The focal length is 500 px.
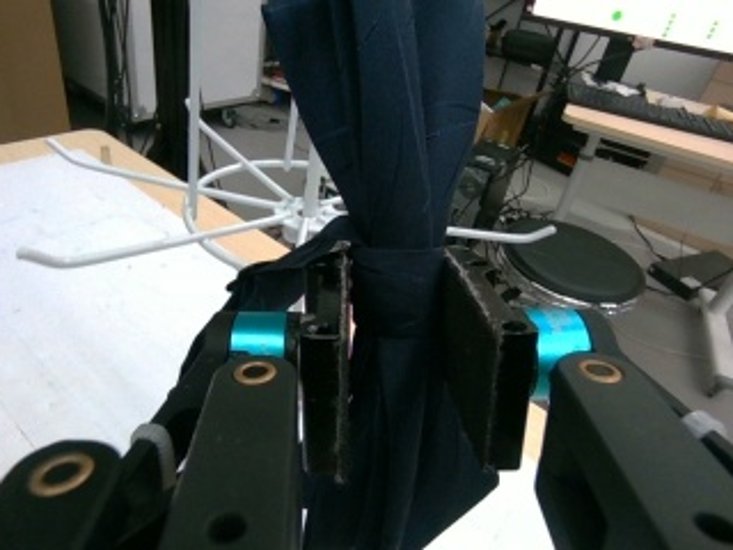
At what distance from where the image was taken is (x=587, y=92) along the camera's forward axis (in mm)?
1360

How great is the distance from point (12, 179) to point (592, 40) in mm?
2746

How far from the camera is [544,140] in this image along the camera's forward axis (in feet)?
8.580

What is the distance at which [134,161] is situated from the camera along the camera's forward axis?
68.7 cm

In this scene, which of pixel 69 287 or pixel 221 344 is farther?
pixel 69 287

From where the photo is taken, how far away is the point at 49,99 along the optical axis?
72.07 inches

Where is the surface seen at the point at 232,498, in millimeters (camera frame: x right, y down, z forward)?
(-13, 22, 49)

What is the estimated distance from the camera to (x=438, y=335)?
0.372 feet

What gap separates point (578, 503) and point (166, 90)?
5.067ft

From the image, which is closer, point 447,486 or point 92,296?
point 447,486

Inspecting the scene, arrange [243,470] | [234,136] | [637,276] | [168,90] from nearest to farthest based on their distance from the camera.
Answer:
[243,470] < [637,276] < [168,90] < [234,136]

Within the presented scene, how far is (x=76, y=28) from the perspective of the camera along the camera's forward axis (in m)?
2.068

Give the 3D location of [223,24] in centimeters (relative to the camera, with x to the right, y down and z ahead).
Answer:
(-67.6, -118.1, 229.9)

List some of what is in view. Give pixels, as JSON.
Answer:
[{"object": "navy bow tie", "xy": [390, 173]}]

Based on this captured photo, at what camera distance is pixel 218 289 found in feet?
1.533

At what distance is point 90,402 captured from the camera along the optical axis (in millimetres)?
345

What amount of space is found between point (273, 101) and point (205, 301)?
8.885 feet

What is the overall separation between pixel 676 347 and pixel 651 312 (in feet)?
0.556
